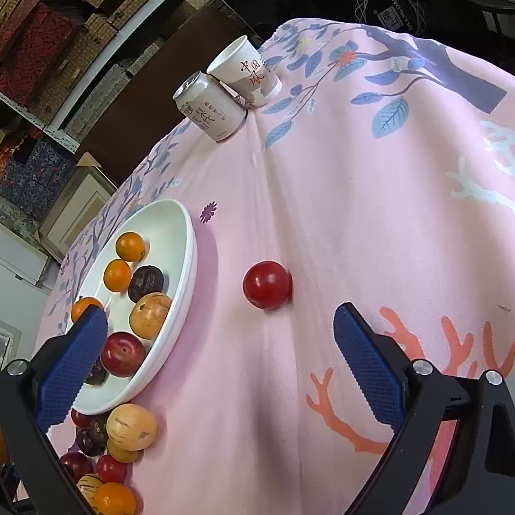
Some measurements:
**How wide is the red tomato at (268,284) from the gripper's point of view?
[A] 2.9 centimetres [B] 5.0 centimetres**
[A] 2.9 centimetres

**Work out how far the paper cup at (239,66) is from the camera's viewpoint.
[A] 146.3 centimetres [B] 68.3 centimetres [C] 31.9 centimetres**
[C] 31.9 centimetres

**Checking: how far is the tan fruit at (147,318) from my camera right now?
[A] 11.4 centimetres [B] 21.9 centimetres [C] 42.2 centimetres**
[B] 21.9 centimetres

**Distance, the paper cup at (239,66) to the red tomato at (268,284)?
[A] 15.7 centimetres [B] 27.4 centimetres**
[B] 27.4 centimetres

